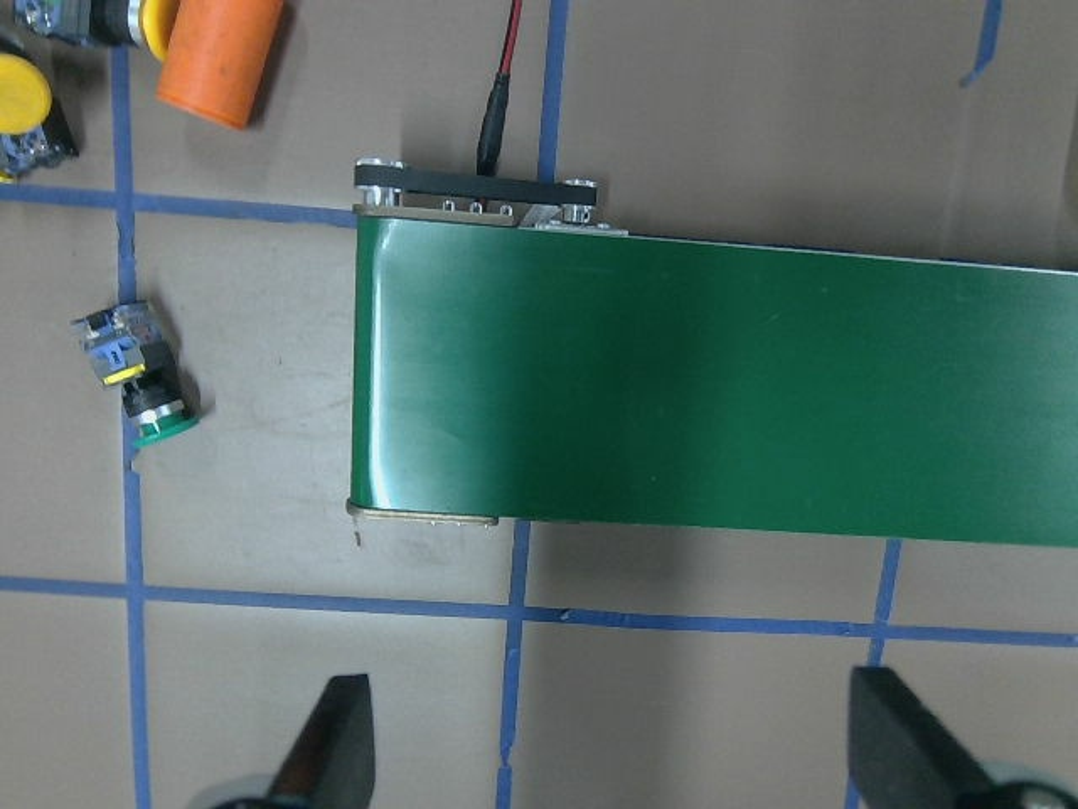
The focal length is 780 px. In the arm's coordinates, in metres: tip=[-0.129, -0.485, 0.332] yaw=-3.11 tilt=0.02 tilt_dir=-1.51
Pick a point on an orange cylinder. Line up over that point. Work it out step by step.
Orange cylinder: pixel (223, 37)
Where the gripper would land: (570, 466)
Offset right in the picture ≈ -0.177 m
Offset up in the picture ≈ 0.229 m
Picture right, in the arm's axes = (cos(yaw), sin(yaw)) = (cos(-3.11), sin(-3.11)) = (-1.000, -0.032)
Picture up, in the arm's axes = (-sin(yaw), cos(yaw)) = (0.032, -1.000)
Move = offset right × picture right + offset up × picture up = -0.177 × (-1.000, -0.032) + 0.229 × (0.032, -1.000) = (0.184, -0.223) m
New position = tip + move = (-0.129, -0.485) + (0.184, -0.223) = (0.055, -0.708) m
Distance to move = √(0.184² + (-0.223)²) = 0.289 m
Lined up before the move (within 0.02 m)? 0.289 ≥ 0.02, so no
